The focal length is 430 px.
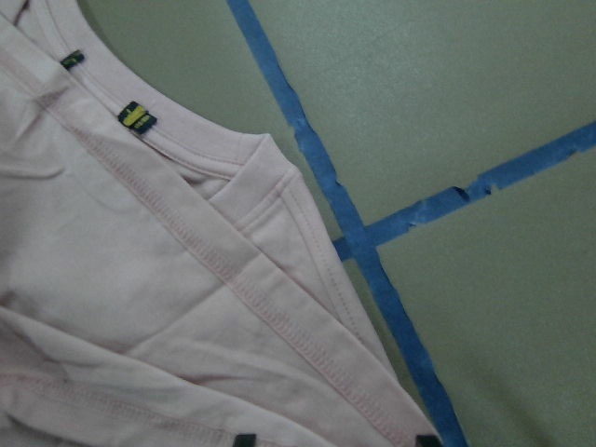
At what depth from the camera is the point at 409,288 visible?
0.175 meters

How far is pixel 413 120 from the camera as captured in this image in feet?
0.632

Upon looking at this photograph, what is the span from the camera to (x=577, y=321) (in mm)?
165

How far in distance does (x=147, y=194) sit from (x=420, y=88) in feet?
0.438

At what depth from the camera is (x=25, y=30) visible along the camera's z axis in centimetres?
22.6

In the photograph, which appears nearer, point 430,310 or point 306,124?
point 430,310

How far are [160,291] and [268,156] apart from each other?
7.5 centimetres

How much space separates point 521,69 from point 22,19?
0.827 ft

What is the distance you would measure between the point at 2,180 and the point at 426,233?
0.653 feet

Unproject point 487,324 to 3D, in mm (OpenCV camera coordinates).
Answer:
(74, 40, 168)

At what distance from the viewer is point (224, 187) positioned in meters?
0.193

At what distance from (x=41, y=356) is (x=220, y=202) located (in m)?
0.101

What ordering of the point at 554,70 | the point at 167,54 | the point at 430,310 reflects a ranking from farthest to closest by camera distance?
the point at 167,54
the point at 554,70
the point at 430,310

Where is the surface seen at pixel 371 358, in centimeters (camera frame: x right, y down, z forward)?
(2.8, 5.4, 17.0)

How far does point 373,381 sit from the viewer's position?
0.168 m

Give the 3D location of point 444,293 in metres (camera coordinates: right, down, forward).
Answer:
(0.058, 0.029, 0.173)

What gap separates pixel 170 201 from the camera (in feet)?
0.639

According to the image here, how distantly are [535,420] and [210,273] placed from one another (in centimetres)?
13.8

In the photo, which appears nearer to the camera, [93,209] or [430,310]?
[430,310]

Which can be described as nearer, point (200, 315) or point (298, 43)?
point (200, 315)

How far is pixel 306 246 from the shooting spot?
179 millimetres

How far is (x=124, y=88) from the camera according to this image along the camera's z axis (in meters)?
0.212

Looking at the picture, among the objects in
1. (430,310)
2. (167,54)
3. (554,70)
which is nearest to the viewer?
(430,310)
